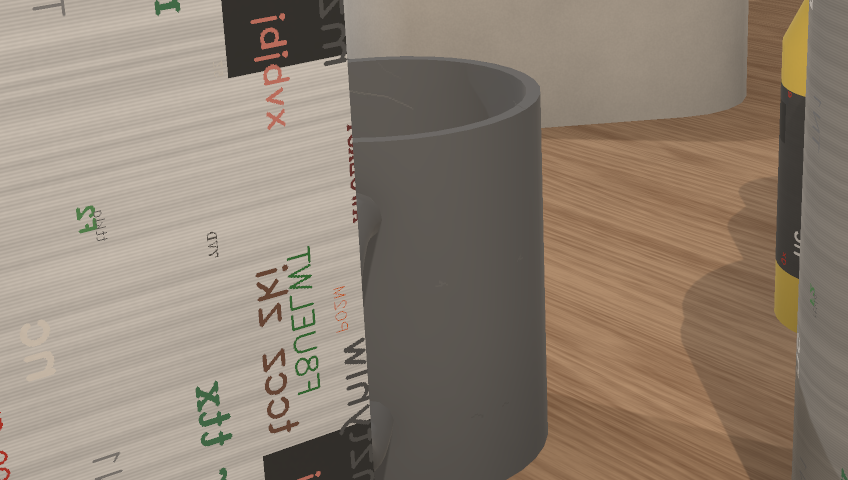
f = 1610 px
In the real scene, the spot at <413, 299> and the spot at <715, 17> are separated by 30.5 cm, point to point.
The camera is separated from the spot at <413, 299> by 32.3 cm.
The spot at <715, 17> sits 59.2 cm from the camera.
